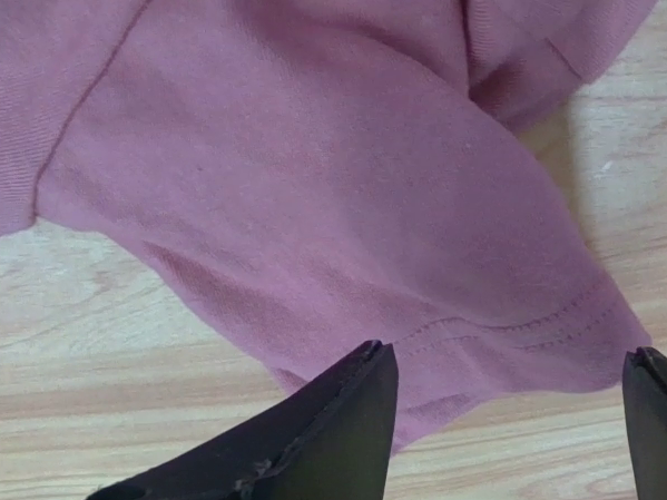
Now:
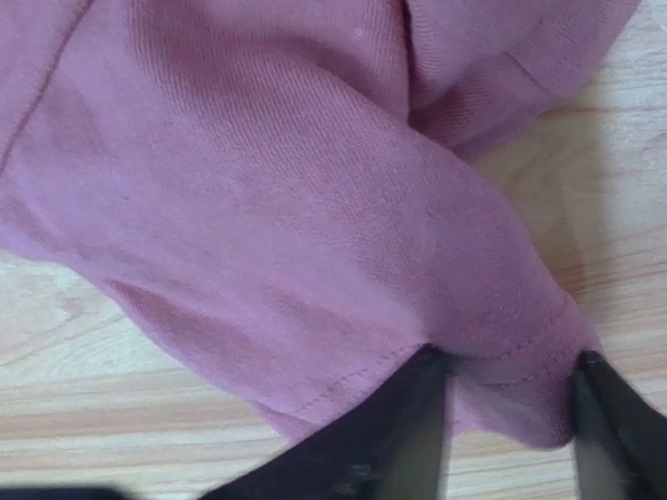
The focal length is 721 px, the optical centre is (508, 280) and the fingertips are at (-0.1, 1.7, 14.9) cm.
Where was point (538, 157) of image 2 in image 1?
[557, 140]
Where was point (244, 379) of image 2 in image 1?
[281, 349]
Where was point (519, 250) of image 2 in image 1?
[564, 222]
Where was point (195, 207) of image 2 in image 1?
[270, 178]
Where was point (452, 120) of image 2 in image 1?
[494, 101]
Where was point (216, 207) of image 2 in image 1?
[294, 177]
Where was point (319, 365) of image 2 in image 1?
[354, 330]
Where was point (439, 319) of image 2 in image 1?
[484, 288]
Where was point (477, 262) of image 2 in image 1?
[530, 232]
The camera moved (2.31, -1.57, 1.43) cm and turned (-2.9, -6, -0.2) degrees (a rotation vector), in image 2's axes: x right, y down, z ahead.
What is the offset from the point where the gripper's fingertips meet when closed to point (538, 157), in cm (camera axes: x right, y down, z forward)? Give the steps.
Same point in image 1: (557, 140)
Lens distortion: small
Without the rotation = (557, 140) rotated by (2.9, 6, 0.2) degrees = (635, 100)
Disparity in x = 635 - 538 = 97 px
Pixels from centre = 635 - 508 = 127 px
Depth = (focal length × move right - pixels from centre × move ahead) / disparity = (721 × 2.31 - 127 × 1.43) / 97 = (1665.51 - 181.61) / 97 = 1483.9 / 97 = 15.3 cm
Right of the camera = (x - centre x) × depth / focal length = (538 - 508) × 15.3 / 721 = 0.6 cm
Down from the camera = (y - centre y) × depth / focal length = (157 - 280) × 15.3 / 721 = -2.6 cm
Offset = (right, down, depth) - fingertips = (0.6, -2.6, 15.3) - (-0.1, 1.7, 14.9) = (0.7, -4.3, 0.4) cm
Between the fingers? no
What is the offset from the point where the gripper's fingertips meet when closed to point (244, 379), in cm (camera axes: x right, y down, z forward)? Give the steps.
Same point in image 1: (281, 349)
Lens distortion: small
Without the rotation = (281, 349) rotated by (2.9, 6, 0.2) degrees = (362, 310)
Disparity in x = 362 - 244 = 118 px
Pixels from centre = 362 - 508 = -146 px
Depth = (focal length × move right - pixels from centre × move ahead) / disparity = (721 × 2.31 - (-146) × 1.43) / 118 = (1665.51 - (-208.78)) / 118 = 1874.29 / 118 = 15.9 cm
Right of the camera = (x - centre x) × depth / focal length = (244 - 508) × 15.9 / 721 = -5.8 cm
Down from the camera = (y - centre y) × depth / focal length = (379 - 280) × 15.9 / 721 = 2.2 cm
Offset = (right, down, depth) - fingertips = (-5.8, 2.2, 15.9) - (-0.1, 1.7, 14.9) = (-5.7, 0.5, 1.0) cm
Between the fingers? no
